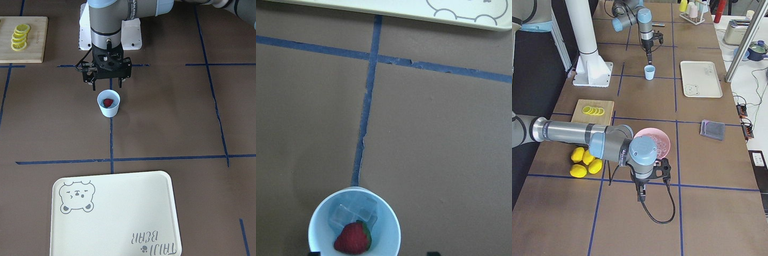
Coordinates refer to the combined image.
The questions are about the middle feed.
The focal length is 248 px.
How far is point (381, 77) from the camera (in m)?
0.310
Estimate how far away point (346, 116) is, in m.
0.303
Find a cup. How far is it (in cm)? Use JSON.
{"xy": [315, 230], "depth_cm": 23.4}
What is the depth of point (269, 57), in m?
0.306
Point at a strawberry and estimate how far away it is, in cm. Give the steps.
Location: (353, 238)
Endpoints: (337, 238), (370, 238)
Apparent size = 370 - 337 = 33 px
Actual size ≈ 3.5 cm
Depth = focal length · actual size / apparent size = 248 · 3.5 / 33 = 26.3 cm
